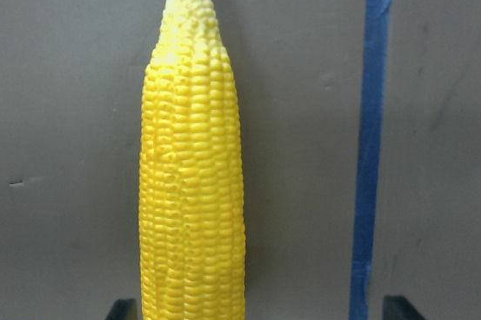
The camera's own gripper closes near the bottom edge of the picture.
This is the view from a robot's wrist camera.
* **lateral and vertical end effector move to the corn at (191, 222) (millimetres):** 27 to the left / 32 up
